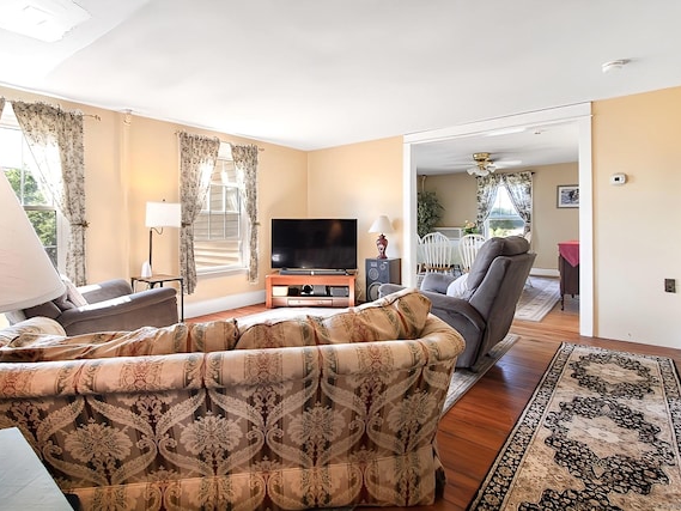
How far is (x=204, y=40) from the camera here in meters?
2.49

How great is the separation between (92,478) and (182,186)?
12.4 ft

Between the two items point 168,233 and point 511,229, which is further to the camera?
point 511,229

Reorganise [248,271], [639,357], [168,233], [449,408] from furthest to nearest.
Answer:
[248,271]
[168,233]
[639,357]
[449,408]

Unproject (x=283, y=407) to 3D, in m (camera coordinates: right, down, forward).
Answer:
(-0.19, 0.50, 1.28)

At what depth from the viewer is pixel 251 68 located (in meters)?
2.95

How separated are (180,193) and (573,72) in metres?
4.08

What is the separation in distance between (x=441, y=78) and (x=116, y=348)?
305cm

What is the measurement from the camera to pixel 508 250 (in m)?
2.84

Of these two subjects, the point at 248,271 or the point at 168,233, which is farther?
the point at 248,271

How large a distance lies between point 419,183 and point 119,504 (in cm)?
886

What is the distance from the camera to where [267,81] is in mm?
3230

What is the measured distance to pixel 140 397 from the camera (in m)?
1.17

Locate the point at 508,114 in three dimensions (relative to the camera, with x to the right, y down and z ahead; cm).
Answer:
(183, -154, 422)

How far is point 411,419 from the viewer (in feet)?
4.67

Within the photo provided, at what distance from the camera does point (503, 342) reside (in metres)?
3.66

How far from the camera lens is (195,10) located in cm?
215

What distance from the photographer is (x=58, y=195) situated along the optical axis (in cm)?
358

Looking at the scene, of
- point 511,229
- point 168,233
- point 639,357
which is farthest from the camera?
point 511,229

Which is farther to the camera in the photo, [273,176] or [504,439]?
[273,176]

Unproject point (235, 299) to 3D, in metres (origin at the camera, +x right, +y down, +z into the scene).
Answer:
(-1.44, 0.61, 5.30)

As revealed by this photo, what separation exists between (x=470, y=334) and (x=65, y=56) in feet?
11.5

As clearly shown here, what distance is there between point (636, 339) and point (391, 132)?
348 centimetres
